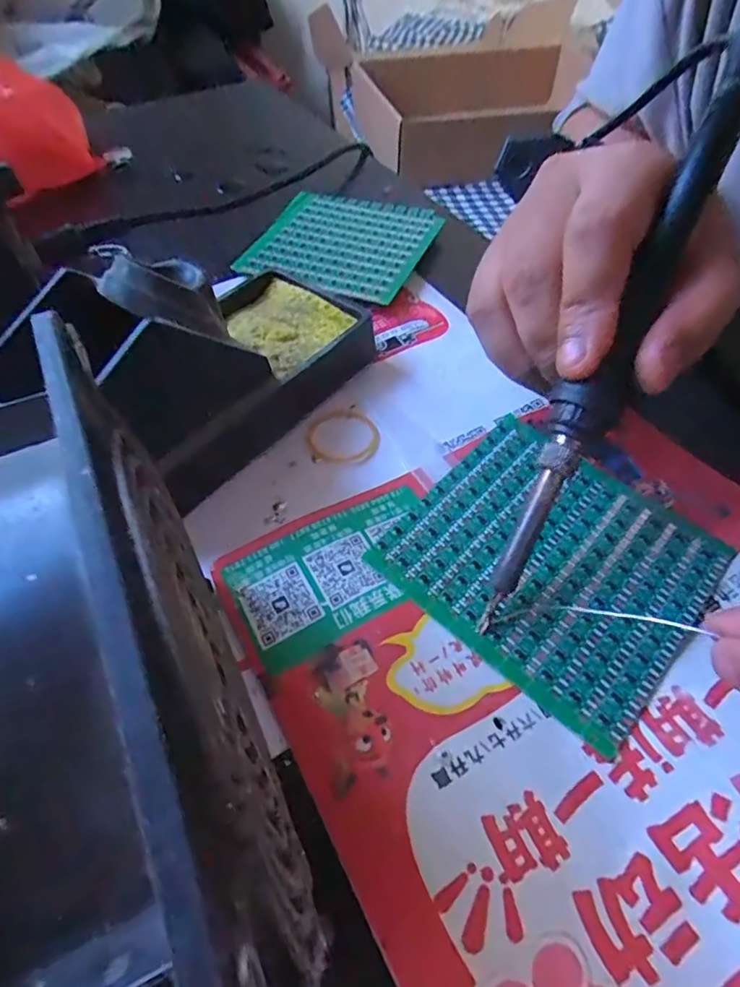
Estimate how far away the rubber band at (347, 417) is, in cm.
24.8
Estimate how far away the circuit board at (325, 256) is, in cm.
33.5
